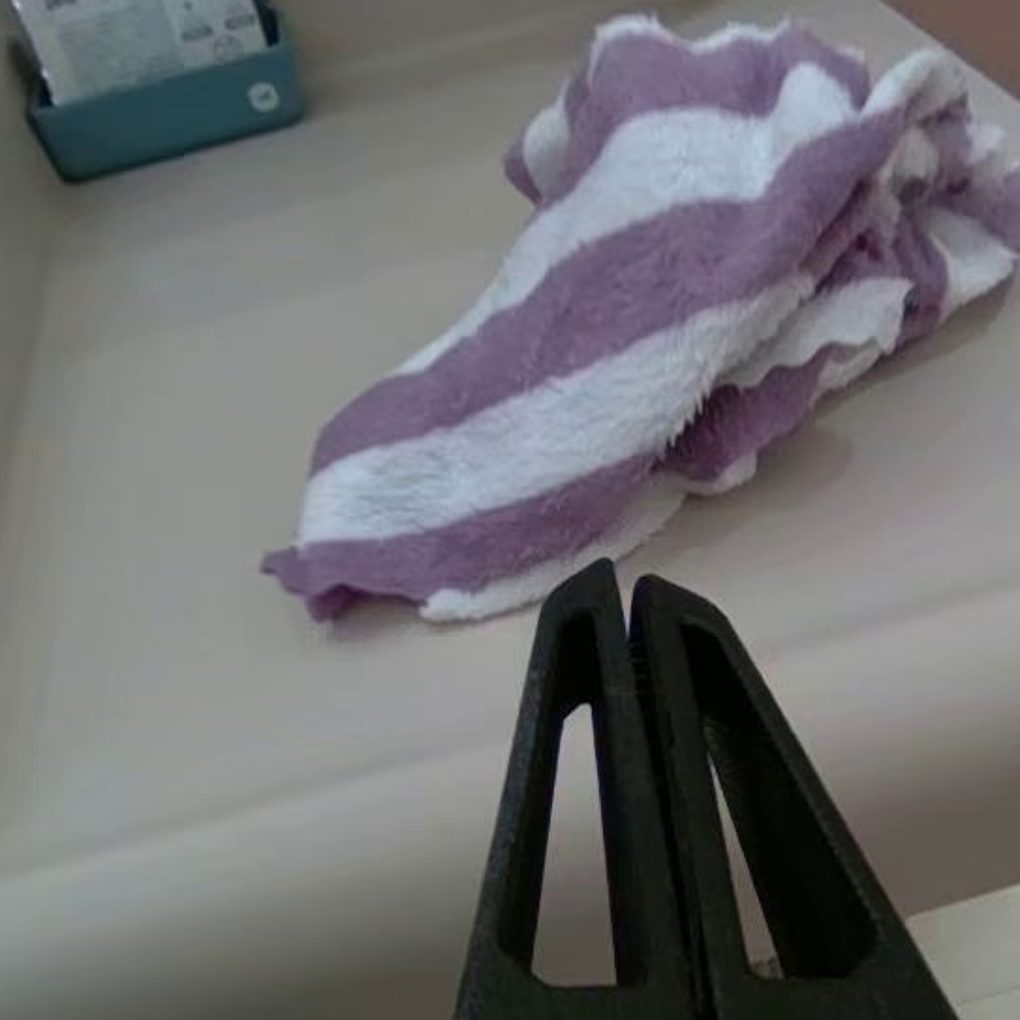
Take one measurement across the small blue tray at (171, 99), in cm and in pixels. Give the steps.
Real size ≈ 11.4 cm
Opposite edges: (50, 156), (292, 44)
Size in pixels = √((292 − 50)² + (156 − 44)²) = 267 px
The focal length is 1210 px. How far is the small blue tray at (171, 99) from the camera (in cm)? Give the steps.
Depth = focal length × real size / size in pixels = 1210 × 11.4 / 267 = 51.7 cm
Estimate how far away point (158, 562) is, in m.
0.35
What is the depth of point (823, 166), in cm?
28.2
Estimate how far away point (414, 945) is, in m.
0.27
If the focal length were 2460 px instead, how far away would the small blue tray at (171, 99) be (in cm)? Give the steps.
Depth = focal length × real size / size in pixels = 2460 × 11.4 / 267 = 105.0 cm
